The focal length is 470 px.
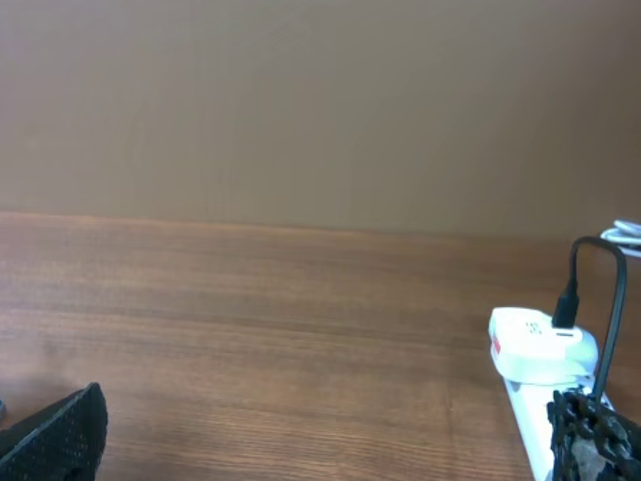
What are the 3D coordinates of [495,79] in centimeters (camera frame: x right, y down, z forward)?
(20.4, -18.7, 53.7)

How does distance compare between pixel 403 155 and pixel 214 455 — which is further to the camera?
pixel 403 155

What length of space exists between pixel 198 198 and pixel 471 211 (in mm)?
369

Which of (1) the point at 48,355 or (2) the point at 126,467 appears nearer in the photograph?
(2) the point at 126,467

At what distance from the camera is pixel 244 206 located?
2.112ft

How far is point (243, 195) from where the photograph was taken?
63.8 centimetres

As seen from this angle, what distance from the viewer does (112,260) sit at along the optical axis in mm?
553

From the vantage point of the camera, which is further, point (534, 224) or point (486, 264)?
point (534, 224)

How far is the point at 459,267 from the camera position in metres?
0.545

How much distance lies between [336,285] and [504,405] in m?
0.214

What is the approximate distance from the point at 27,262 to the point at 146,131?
214 mm

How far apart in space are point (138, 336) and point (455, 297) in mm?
313

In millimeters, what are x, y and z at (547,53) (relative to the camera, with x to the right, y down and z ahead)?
(257, -211, 519)

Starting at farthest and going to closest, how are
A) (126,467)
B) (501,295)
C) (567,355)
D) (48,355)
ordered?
1. (501,295)
2. (48,355)
3. (567,355)
4. (126,467)

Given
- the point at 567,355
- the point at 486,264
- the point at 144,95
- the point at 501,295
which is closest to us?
the point at 567,355

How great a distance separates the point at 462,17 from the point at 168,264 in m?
0.435

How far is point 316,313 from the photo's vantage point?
1.502 ft

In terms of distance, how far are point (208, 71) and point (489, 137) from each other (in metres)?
0.353

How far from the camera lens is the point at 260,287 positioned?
49.9 cm

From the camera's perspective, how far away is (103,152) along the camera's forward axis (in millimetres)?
633

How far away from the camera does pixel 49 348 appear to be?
40.6 centimetres

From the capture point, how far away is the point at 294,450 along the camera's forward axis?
1.021 feet

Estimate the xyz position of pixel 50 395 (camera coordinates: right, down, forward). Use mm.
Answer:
(-204, 117, 354)
